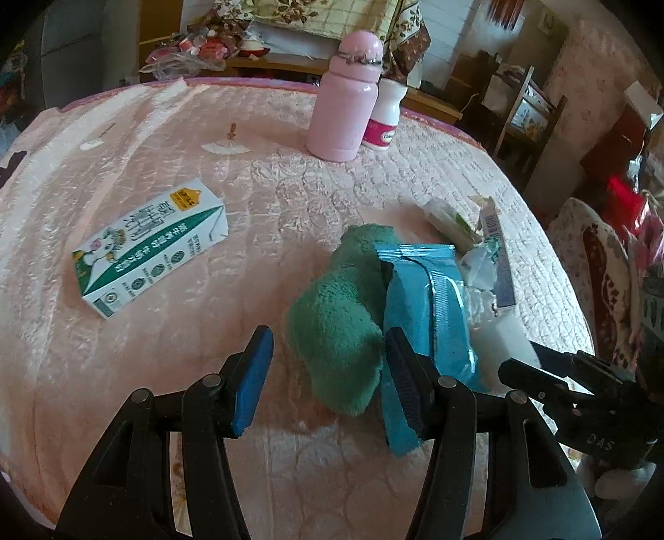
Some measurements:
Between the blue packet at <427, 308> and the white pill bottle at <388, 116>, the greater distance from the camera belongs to the white pill bottle.
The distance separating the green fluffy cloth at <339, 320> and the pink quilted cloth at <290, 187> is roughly 7 inches.
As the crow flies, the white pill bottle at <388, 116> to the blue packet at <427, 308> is 12 inches.
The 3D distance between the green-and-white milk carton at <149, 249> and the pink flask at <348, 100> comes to 9 inches.
